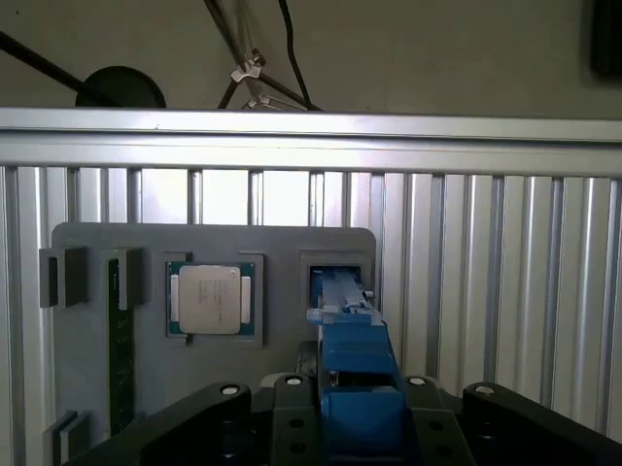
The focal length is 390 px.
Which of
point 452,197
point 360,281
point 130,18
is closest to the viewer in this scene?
point 360,281

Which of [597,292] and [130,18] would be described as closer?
[597,292]

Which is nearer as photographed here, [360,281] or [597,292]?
[360,281]

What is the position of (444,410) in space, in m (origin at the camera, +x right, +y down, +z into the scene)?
(0.034, 0.043, 0.096)

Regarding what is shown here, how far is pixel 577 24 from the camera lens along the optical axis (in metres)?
1.057

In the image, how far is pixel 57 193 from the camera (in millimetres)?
249

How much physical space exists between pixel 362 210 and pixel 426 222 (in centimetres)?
4.4

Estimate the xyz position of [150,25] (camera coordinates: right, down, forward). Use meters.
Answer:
(-0.434, -0.576, 1.030)

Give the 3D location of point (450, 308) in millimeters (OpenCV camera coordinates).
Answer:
(94, 47, 257)

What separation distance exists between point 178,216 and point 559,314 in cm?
26.3

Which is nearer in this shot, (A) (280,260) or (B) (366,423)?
(B) (366,423)

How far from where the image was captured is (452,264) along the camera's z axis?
0.841 ft

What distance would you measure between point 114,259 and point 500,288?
0.245 metres

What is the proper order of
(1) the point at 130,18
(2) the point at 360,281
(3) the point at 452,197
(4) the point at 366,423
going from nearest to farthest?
(4) the point at 366,423 < (2) the point at 360,281 < (3) the point at 452,197 < (1) the point at 130,18

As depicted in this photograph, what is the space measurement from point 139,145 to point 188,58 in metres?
0.921

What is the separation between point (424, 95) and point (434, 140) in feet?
2.933

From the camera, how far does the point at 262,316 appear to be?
240 millimetres

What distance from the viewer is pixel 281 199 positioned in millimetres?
252

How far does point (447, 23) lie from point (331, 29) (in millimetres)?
321

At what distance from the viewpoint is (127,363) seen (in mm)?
241

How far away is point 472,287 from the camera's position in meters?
0.257

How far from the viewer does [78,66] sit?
1.030m

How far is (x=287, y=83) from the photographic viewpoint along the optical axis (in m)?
1.039
